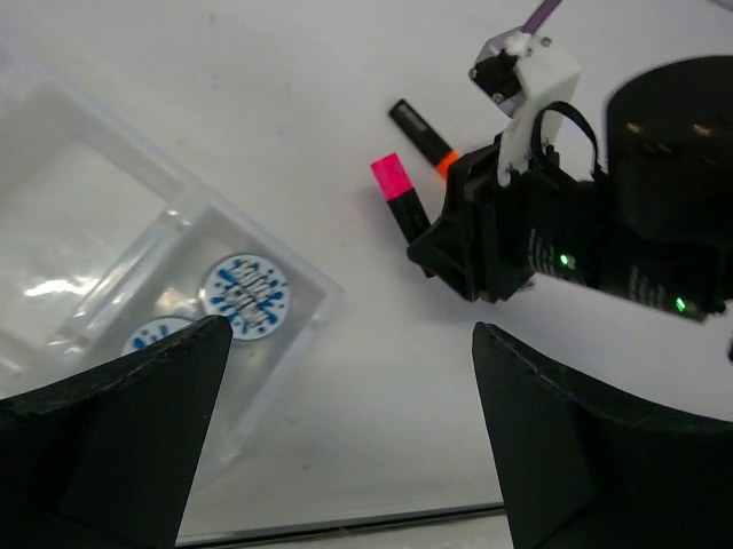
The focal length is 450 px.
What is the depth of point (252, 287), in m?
0.31
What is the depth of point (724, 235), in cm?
18.3
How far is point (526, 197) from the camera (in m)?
0.26
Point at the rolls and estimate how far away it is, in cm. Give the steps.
Pixel: (243, 286)
Edge pixels: (215, 265), (279, 324)
Size in pixels = √((279 − 215)² + (324 − 265)²) = 87 px
True size ≈ 5.8 cm
Depth = focal length × true size / size in pixels = 450 × 5.8 / 87 = 30.0 cm
